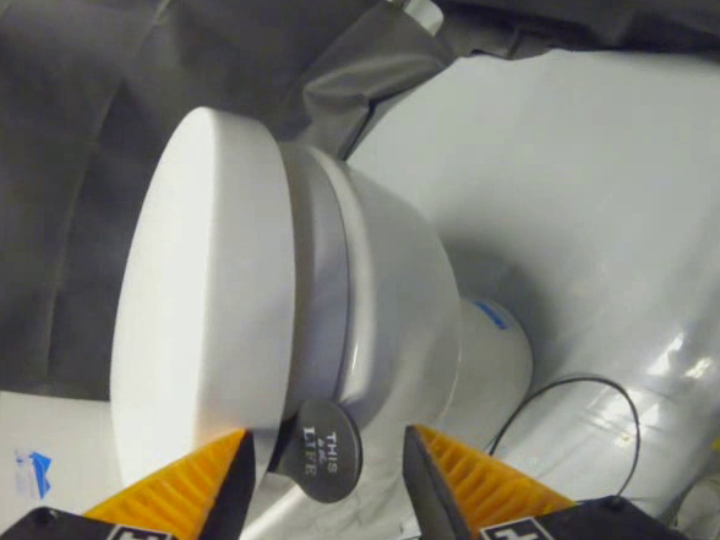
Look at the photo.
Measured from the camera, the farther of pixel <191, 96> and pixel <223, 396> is pixel <191, 96>.
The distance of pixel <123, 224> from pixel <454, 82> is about 89 cm.
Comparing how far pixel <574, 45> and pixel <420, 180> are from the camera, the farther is pixel <420, 180>.
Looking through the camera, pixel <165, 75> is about 72 cm away.
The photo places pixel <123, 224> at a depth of 84 cm.
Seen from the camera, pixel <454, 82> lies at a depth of 80 cm.
